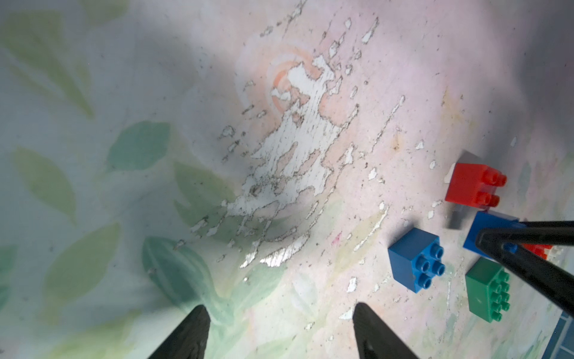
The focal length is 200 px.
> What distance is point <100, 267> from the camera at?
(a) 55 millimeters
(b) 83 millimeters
(b)
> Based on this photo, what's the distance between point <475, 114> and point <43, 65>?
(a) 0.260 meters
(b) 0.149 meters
(a)
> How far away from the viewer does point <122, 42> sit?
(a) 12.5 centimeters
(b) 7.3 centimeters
(b)
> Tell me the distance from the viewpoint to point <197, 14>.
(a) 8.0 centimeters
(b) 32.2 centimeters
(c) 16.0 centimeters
(a)
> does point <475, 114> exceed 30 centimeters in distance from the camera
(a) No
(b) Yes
(a)
